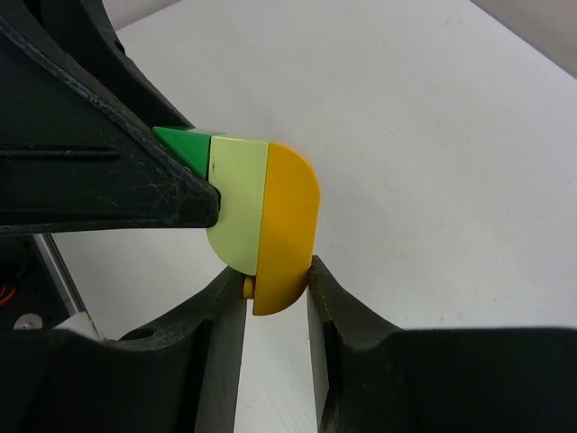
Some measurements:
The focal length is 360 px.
The spot at (351, 214) vs the spot at (142, 68), which is nearer the lens? spot at (351, 214)
Order the spot at (506, 128) and the spot at (526, 336) by distance to the camera: which is closest? spot at (526, 336)
Find the depth of the spot at (434, 84). Use centimetres. Number only. 50
Order the spot at (256, 273) and the spot at (457, 80) by distance to the camera: which is closest? spot at (256, 273)
Give the 3D distance separating the spot at (506, 128) and the spot at (457, 80). Use centimetres. Number only. 10
Measure the straight-line distance from the spot at (142, 68) to the spot at (434, 84). Use centimetres. Number only. 42
Please estimate how far the spot at (351, 214) lies from the spot at (256, 273). Use centimetres. Number only. 31
